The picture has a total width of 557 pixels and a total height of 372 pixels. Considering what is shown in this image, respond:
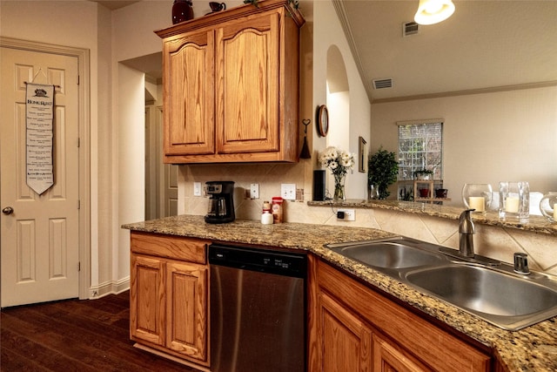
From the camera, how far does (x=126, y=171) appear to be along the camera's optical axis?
3.02 m

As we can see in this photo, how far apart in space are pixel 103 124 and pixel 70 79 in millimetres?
486

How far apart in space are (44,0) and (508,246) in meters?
3.98

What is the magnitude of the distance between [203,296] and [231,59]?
1.59m

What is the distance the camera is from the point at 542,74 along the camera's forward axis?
5.10 metres

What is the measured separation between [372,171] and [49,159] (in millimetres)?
5390

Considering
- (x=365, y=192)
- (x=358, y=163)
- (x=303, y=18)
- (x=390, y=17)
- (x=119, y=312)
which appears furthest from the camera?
(x=365, y=192)

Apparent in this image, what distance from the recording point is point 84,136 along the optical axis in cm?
275

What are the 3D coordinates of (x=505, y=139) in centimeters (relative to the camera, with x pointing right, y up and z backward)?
(467, 95, -573)

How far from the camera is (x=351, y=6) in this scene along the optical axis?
2.90 meters

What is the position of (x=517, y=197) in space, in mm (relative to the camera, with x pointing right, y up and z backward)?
(1101, -52, -1282)

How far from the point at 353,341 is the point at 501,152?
6474mm

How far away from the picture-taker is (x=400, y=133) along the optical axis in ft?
21.0

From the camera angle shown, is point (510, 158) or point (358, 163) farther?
point (510, 158)

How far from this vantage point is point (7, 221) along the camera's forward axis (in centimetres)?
252

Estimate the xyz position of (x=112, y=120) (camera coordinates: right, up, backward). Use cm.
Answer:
(-173, 68, -290)

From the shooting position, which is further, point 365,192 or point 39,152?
point 365,192

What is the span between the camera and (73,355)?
190cm

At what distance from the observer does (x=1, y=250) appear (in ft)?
8.21

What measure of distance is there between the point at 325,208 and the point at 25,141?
2798 millimetres

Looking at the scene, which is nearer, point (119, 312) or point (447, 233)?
point (447, 233)

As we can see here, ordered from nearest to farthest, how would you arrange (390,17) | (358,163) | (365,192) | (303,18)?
(303,18)
(390,17)
(358,163)
(365,192)

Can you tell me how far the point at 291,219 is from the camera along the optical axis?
2.15 meters
